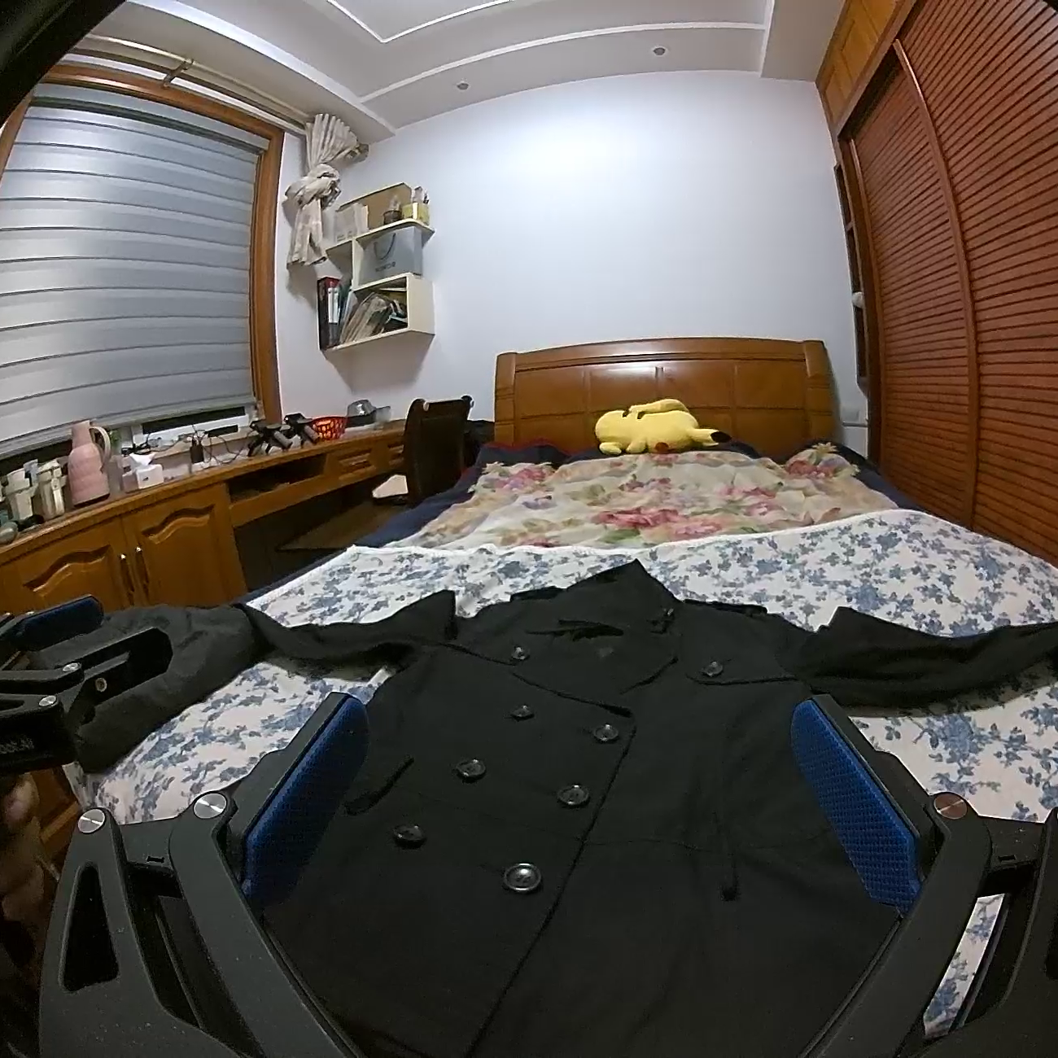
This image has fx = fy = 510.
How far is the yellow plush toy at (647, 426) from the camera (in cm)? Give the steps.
Real size ≈ 39.4 cm
Opposite edges: (593, 432), (699, 422)
Size in the image = √((699 - 593)² + (432 - 422)²) = 106 px
Distance from the camera = focal length · real size / size in the image = 510 · 39.4 / 106 = 189.6 cm
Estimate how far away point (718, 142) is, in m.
1.601
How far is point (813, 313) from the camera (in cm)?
177.6
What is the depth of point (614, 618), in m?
0.637
